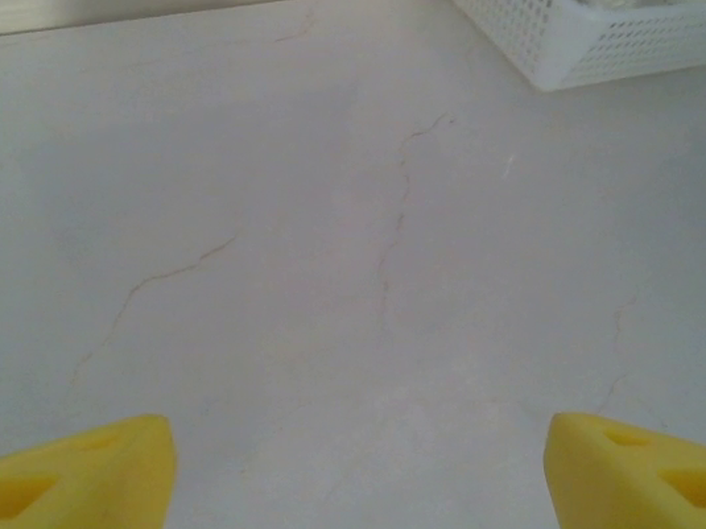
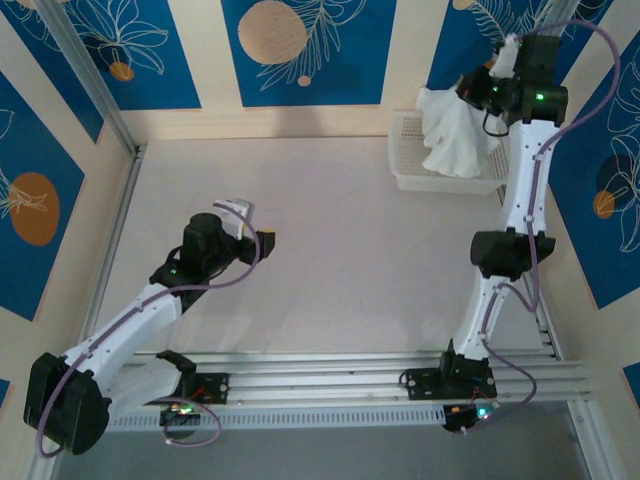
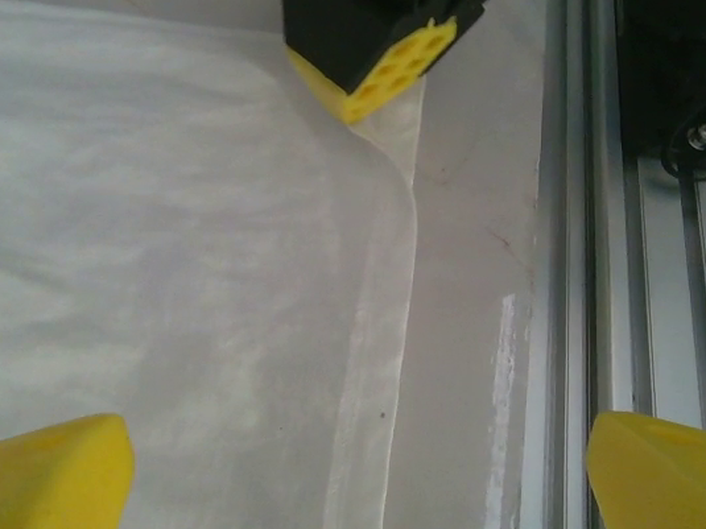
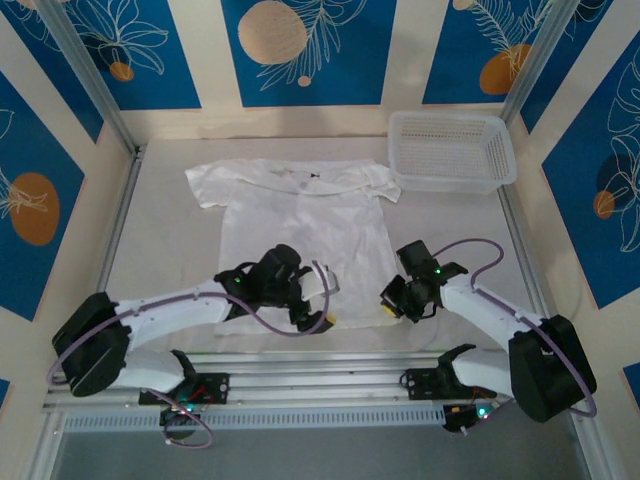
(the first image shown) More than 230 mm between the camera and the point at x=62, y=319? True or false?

True.

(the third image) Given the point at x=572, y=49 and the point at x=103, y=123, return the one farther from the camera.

point at x=572, y=49

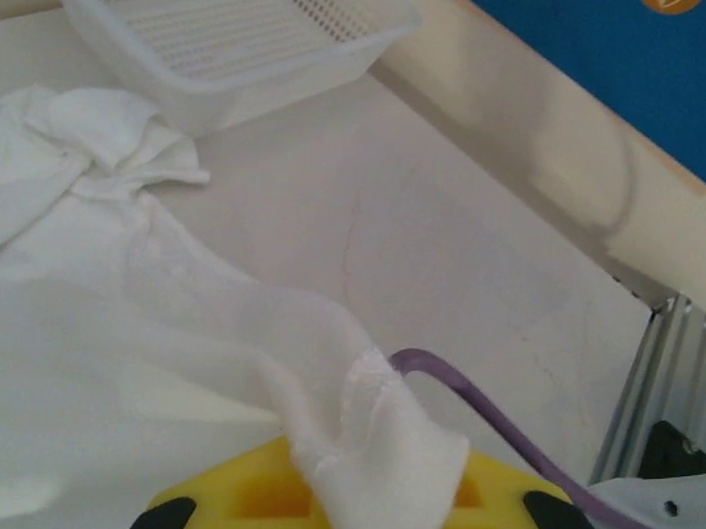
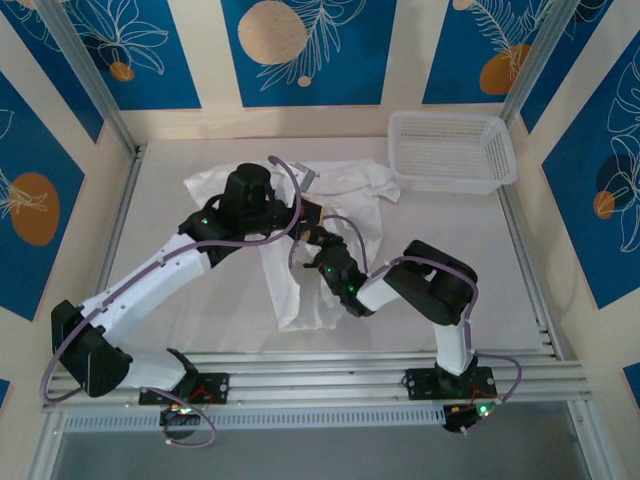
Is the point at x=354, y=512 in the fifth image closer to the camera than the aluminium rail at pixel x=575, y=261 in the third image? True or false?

True.

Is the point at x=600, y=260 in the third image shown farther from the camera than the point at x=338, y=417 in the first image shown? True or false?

False.

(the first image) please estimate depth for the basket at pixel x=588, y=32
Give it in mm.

411

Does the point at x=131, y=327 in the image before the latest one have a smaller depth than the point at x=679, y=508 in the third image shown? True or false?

False.

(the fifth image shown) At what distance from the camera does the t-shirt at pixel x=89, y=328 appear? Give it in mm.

370

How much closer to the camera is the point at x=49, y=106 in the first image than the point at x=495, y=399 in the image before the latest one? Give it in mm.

75

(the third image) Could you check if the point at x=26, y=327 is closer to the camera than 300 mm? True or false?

True.

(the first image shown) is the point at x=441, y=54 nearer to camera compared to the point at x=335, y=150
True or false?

False.

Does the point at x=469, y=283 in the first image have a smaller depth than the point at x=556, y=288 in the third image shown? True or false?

False.

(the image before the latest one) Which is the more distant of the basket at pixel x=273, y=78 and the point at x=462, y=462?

basket at pixel x=273, y=78

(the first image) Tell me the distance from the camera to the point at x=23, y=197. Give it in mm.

340

